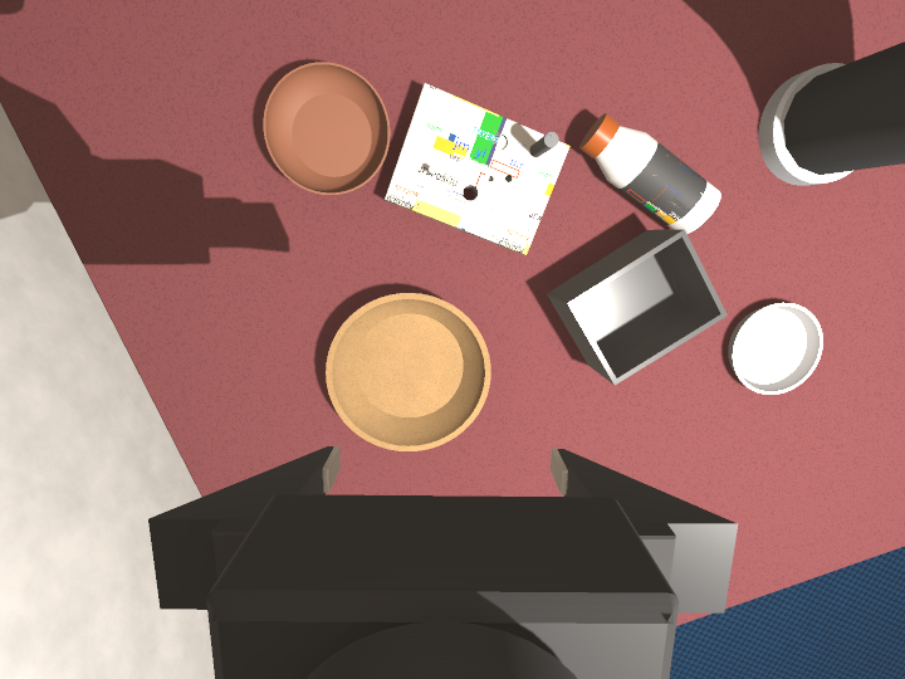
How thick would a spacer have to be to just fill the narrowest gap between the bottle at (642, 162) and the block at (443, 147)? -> 1 centimetre
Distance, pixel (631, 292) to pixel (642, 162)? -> 11 centimetres
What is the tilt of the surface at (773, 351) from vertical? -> 90 deg
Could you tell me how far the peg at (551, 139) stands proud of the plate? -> 4 centimetres
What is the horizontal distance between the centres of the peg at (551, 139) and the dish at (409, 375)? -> 20 centimetres
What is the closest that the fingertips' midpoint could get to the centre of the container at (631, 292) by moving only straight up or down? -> 17 centimetres
